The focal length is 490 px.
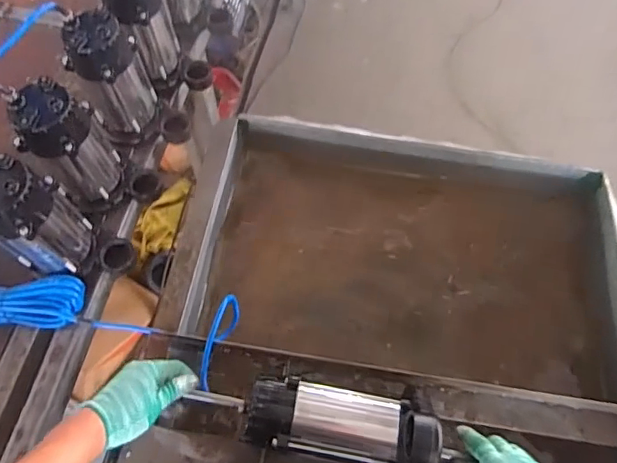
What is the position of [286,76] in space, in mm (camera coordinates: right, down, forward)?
(-88, -639, 1974)

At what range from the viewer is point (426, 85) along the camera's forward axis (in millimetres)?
1976

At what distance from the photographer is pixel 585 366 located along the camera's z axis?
0.881m

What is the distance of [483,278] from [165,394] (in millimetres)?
656

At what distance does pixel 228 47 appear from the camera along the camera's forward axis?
74.84 inches

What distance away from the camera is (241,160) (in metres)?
0.980

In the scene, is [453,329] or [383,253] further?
[383,253]

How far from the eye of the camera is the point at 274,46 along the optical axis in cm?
198.4

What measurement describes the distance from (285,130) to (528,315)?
0.583 meters

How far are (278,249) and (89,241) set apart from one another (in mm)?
336

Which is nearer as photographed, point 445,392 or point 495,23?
point 445,392

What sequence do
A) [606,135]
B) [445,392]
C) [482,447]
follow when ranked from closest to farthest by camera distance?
[482,447] < [445,392] < [606,135]

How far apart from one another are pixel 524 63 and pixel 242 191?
1562 mm

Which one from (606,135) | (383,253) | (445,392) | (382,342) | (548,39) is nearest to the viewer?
(445,392)

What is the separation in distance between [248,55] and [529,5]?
1275 mm

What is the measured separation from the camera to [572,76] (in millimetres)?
1944

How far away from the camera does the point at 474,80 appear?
198.2 cm

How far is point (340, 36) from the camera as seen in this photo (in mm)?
1994

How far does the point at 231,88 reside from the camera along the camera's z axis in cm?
176.8

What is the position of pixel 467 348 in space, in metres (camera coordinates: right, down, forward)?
(0.291, 0.210, 0.907)

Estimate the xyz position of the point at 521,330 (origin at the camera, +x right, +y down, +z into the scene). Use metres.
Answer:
(0.399, 0.183, 0.931)

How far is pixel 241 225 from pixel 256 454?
0.424m

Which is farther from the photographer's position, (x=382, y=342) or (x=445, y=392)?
(x=382, y=342)
